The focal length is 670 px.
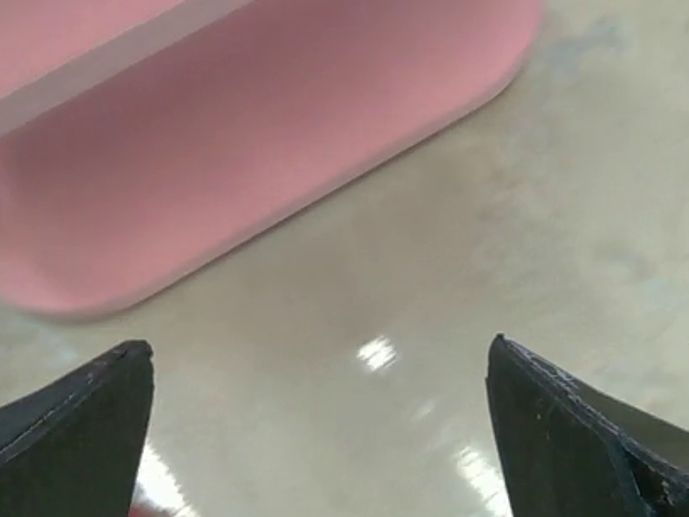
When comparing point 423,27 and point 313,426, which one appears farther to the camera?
point 423,27

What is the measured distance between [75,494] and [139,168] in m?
0.308

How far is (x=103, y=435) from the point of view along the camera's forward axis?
0.373 feet

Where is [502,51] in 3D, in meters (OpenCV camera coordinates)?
(0.093, -0.122, 0.396)

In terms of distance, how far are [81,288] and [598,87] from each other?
330 mm

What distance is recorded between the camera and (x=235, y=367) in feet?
1.200

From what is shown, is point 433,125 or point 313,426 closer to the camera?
point 313,426

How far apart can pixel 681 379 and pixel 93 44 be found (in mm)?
317

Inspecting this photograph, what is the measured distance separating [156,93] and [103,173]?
0.060 m

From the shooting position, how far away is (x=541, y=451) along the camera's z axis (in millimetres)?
111

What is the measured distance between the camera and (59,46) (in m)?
0.210

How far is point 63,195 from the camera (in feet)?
1.252

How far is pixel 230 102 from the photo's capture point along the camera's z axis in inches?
15.66

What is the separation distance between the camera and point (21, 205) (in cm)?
38.1

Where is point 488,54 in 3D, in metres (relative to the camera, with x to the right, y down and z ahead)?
(0.085, -0.120, 0.396)

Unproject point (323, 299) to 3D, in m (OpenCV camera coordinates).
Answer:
(-0.012, 0.024, 0.377)

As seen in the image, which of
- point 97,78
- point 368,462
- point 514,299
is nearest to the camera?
point 97,78

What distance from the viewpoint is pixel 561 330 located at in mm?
361

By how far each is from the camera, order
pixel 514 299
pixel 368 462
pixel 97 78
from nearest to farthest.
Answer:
pixel 97 78 → pixel 368 462 → pixel 514 299

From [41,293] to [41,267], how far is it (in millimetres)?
15

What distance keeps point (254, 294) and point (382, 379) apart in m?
0.088

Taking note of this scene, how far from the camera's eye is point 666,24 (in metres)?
0.429
